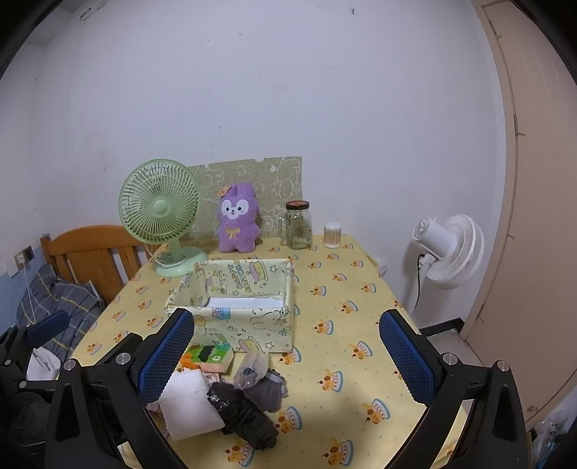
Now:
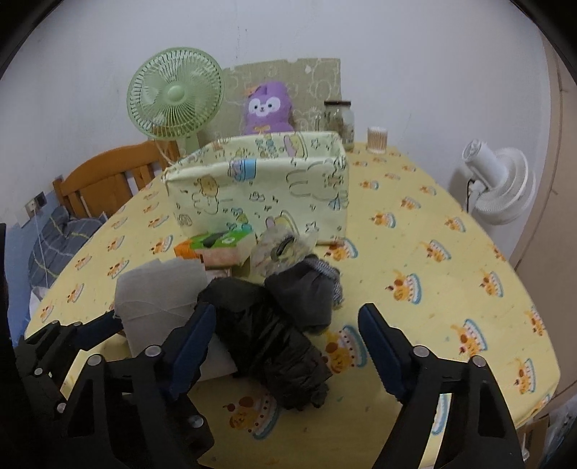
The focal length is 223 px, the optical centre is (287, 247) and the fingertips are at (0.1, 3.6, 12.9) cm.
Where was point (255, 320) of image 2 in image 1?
[237, 406]
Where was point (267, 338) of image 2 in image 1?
[243, 414]
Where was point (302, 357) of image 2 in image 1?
[262, 425]
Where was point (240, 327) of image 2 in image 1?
[230, 409]
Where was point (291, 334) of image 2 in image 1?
[256, 413]
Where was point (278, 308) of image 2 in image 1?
[248, 400]
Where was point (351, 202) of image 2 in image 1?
[302, 313]
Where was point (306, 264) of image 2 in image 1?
[263, 376]
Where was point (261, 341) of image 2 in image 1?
[240, 416]
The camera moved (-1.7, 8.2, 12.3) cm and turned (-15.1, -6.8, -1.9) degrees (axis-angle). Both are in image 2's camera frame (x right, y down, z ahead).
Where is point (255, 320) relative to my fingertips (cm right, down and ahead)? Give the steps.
Match in image 1: (237, 406)
Lens distortion: too large to triangulate
Depth ~ 12.4 cm
Right of the camera ~ -1.9 cm
Down from the camera ~ 4.2 cm
Offset = (right, down, depth) - fingertips = (-1.9, 4.2, 12.4) - (0.1, 3.6, 12.9) = (-2.0, 0.6, -0.5) cm
Between the fingers? yes
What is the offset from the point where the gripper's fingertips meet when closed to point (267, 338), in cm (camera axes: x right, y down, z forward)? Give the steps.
Match in image 1: (243, 414)
Lens distortion: too large to triangulate
Depth ~ 12.6 cm
Right of the camera ~ -1.2 cm
Down from the camera ~ 5.5 cm
Offset = (right, down, depth) - fingertips = (-1.2, 5.5, 12.6) - (0.1, 3.6, 12.9) = (-1.3, 1.9, -0.3) cm
Between the fingers? maybe
